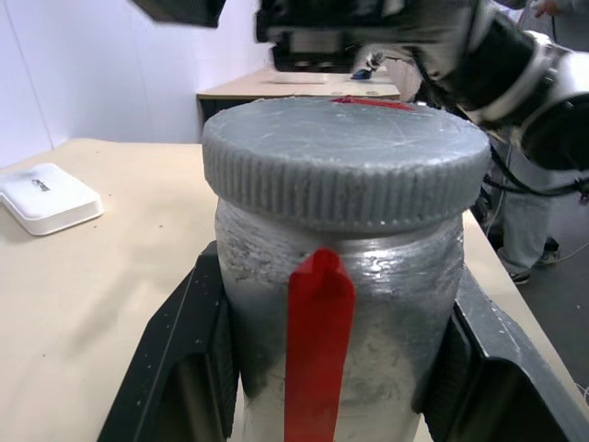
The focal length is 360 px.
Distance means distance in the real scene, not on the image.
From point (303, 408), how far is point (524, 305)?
1.005 feet

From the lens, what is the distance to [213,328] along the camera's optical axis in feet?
0.199

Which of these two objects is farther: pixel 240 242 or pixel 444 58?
pixel 444 58

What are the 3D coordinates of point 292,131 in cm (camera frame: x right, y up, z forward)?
(0.0, 1.6, 6.2)

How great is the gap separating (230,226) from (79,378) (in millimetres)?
269

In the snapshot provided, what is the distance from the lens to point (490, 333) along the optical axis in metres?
0.060

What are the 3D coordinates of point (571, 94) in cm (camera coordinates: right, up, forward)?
(18.0, 8.3, 23.1)

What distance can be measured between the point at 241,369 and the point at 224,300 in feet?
0.053

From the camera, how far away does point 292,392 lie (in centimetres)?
6.3

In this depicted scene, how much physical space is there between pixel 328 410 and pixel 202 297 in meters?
0.030

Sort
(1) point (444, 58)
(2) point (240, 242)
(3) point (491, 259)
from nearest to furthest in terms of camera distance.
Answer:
(2) point (240, 242), (1) point (444, 58), (3) point (491, 259)

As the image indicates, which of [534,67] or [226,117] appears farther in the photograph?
[534,67]

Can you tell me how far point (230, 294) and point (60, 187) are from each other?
0.535 metres

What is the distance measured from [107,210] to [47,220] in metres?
0.072

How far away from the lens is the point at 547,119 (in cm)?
24.3

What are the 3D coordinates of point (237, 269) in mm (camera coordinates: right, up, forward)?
(-9, -8, 61)

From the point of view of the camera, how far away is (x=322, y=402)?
0.205 ft

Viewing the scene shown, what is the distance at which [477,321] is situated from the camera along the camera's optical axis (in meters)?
0.062

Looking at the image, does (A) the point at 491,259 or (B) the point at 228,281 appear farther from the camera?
(A) the point at 491,259

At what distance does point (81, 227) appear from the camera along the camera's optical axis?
442 millimetres

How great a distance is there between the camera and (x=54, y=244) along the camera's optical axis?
411mm

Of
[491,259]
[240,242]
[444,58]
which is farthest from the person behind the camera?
[491,259]

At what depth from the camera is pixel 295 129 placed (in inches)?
2.48
